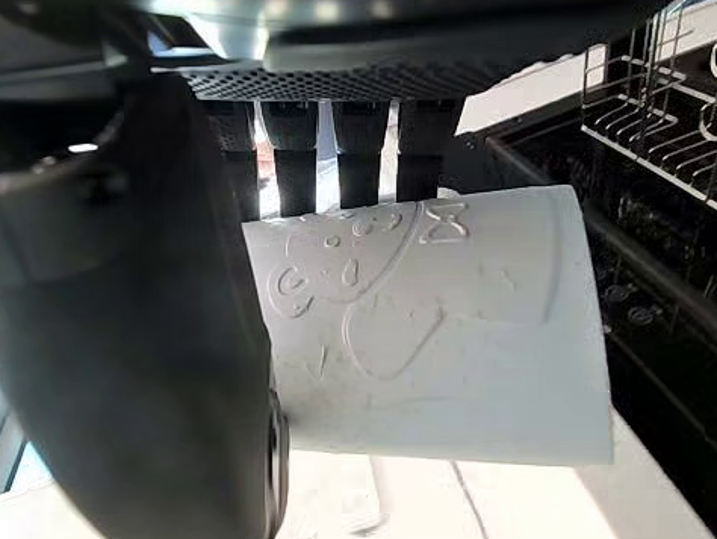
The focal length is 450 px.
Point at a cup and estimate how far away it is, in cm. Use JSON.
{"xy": [437, 330], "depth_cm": 10.0}
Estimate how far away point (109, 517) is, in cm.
6.2
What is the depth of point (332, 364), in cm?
10.4
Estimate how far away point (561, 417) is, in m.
0.092
